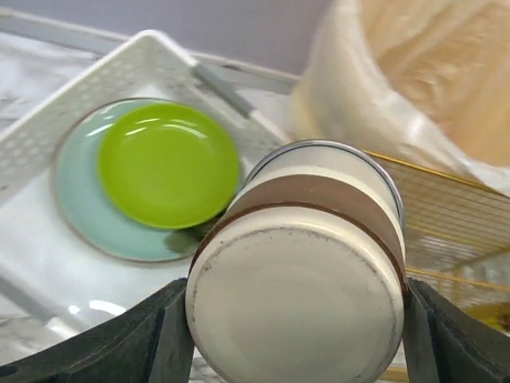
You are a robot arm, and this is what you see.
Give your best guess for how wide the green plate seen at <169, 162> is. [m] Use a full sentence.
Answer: The width of the green plate seen at <169, 162> is 0.150 m.
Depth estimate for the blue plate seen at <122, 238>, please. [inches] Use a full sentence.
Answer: The depth of the blue plate seen at <122, 238> is 18.2 in.
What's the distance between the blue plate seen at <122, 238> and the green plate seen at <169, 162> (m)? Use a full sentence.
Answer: Going straight from the blue plate seen at <122, 238> to the green plate seen at <169, 162> covers 0.101 m.
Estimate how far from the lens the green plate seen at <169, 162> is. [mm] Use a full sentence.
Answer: The depth of the green plate seen at <169, 162> is 498 mm.
